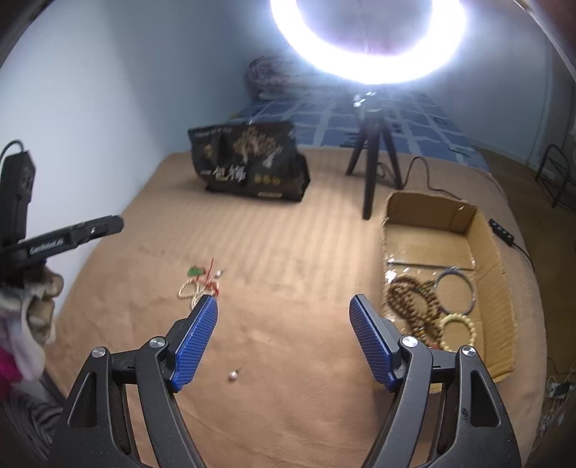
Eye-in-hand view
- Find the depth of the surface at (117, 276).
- 0.351 metres
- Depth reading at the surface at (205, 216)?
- 0.419 metres
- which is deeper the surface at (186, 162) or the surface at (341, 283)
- the surface at (186, 162)
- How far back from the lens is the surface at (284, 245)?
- 0.342 metres
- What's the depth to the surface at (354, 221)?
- 0.355 metres
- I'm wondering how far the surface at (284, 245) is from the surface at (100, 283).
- 0.398 metres
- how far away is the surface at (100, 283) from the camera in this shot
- 0.345 metres
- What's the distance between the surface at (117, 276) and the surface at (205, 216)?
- 0.226 metres
